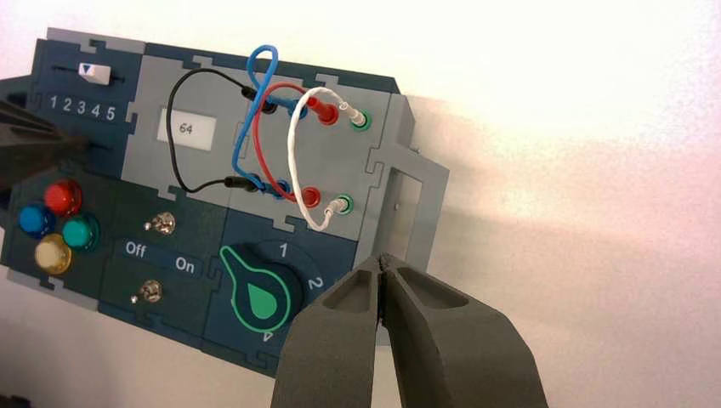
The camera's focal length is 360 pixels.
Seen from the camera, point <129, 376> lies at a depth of 0.389 metres.
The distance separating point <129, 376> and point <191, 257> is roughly 0.225 metres.
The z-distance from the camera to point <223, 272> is 0.267 metres.
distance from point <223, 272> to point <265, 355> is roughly 0.068 metres
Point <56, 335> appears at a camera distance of 0.413 metres.
